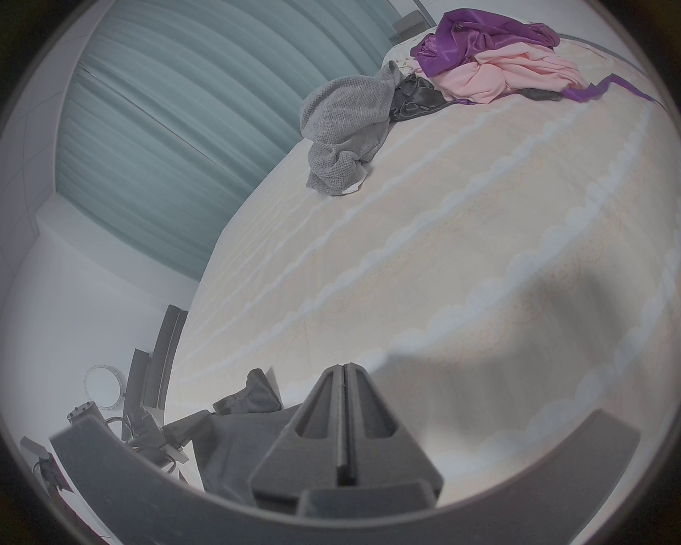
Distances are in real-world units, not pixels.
Tell me how far it is between the point at (233, 167) and the point at (345, 108). A rough figure will do.
=> 1.44m
Given the point at (345, 108) and the point at (204, 347), return the one farther from the camera.
=> the point at (204, 347)
Quick one: depth of the point at (317, 135)? A rough figure will do.
=> 0.21m
